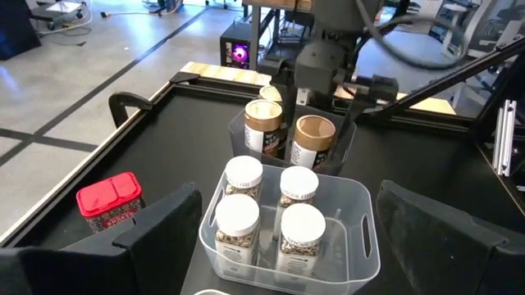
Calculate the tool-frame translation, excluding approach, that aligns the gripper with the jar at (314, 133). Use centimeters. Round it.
right by 6 cm, then down by 5 cm
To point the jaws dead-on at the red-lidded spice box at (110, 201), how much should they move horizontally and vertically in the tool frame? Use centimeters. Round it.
left by 19 cm, then down by 11 cm
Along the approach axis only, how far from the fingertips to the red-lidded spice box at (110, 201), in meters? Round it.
0.17 m
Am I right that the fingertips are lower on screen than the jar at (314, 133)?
yes
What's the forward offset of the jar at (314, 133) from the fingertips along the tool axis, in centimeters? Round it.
27 cm
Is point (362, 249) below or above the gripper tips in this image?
below
